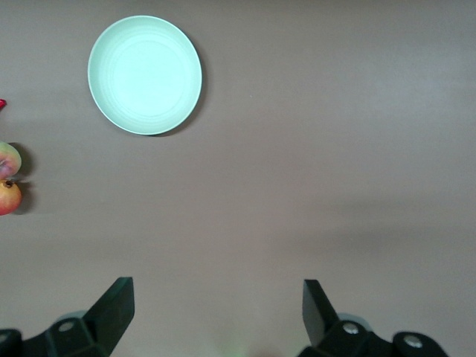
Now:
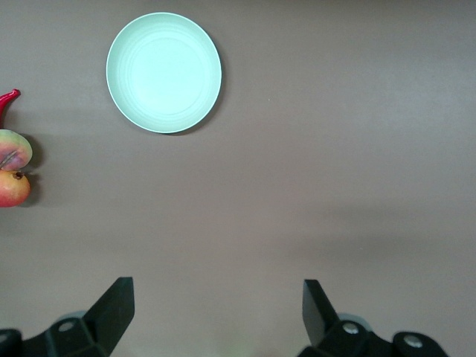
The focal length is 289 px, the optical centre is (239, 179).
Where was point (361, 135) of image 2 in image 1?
[344, 126]
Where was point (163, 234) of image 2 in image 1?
[154, 234]
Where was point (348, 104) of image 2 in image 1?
[330, 96]
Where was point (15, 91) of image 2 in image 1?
[2, 101]
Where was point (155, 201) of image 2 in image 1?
[144, 203]
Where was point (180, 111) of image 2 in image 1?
[163, 112]
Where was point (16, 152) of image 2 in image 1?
[5, 161]
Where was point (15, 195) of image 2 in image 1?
[7, 204]
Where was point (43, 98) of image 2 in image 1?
[29, 107]
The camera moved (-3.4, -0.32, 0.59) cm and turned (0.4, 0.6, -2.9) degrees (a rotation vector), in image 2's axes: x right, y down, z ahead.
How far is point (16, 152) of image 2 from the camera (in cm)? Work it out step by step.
Match in image 1: (5, 161)
Lens distortion: small
With the camera's turn undone = (5, 161) rotated by (-0.4, -0.6, 2.9) degrees = (1, 151)
Shift in x = 1 − 16 = -15 px
Pixels from centre = 1 − 239 = -238 px
Depth = (focal length × move right − pixels from centre × move ahead) ÷ shift = (289 × (-3.4) − (-238) × 0.59) ÷ (-15) = (-982.6 − (-140.42)) ÷ (-15) = -842.18 ÷ (-15) = 56.1 cm
